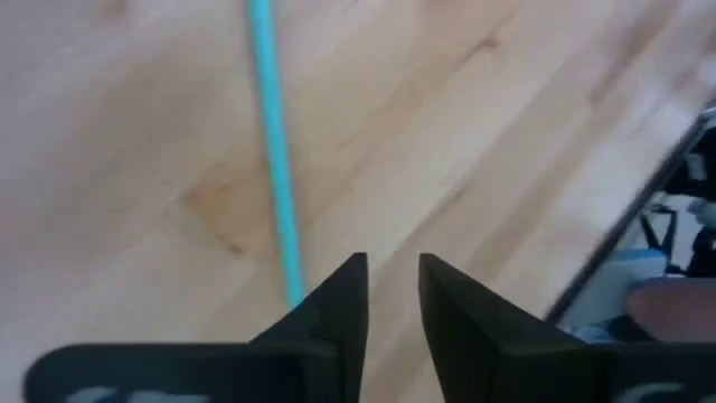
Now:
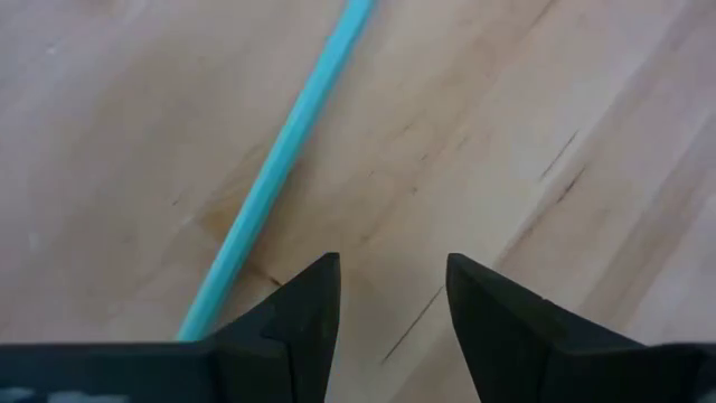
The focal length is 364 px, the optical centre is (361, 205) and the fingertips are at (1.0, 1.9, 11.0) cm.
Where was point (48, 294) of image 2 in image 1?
[49, 255]
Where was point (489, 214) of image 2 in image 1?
[403, 208]
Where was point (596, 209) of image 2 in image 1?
[480, 207]
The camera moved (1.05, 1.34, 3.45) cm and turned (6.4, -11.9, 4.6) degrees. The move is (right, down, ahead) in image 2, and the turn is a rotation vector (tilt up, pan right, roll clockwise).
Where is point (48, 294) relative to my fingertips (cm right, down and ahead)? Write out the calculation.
Same point in image 1: (49, 255)
Lens distortion: small
Corrected for the turn = (49, 255) rotated by (-6.4, 11.9, -4.6) degrees = (162, 307)
Parallax in x = 162 − 48 = 114 px
Pixels from centre = 162 − 361 = -199 px
Depth = (focal length × move right − pixels from centre × move ahead) ÷ parallax = (364 × 1.05 − (-199) × 3.45) ÷ 114 = (382.2 − (-686.55)) ÷ 114 = 1068.75 ÷ 114 = 9.4 cm
Right of the camera ≈ -8.2 cm
Down from the camera ≈ 2.4 cm
From the fingertips = (right, down, depth) − fingertips = (-8.2, 2.4, 9.4) − (1.0, 1.9, 11.0) = (-9.2, 0.5, -1.6) cm
Between the fingers? no
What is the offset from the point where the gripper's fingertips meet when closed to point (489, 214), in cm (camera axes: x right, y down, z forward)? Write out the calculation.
Same point in image 1: (403, 208)
Lens distortion: small
Corrected for the turn = (403, 208) rotated by (-6.4, 11.9, -4.6) degrees = (485, 243)
Parallax in y = 243 − 214 = 29 px
Pixels from centre = 243 − 205 = 38 px
Depth = (focal length × move down − pixels from centre × move ahead) ÷ parallax = (364 × 1.34 − 38 × 3.45) ÷ 29 = (487.76 − 131.1) ÷ 29 = 356.66 ÷ 29 = 12.3 cm
Right of the camera = (x − centre x) × depth ÷ focal length = (489 − 361) × 12.3 ÷ 364 = 4.3 cm
Down from the camera = (y − centre y) × depth ÷ focal length = (214 − 205) × 12.3 ÷ 364 = 0.3 cm
From the fingertips = (right, down, depth) − fingertips = (4.3, 0.3, 12.3) − (1.0, 1.9, 11.0) = (3.3, -1.6, 1.3) cm
Between the fingers? no
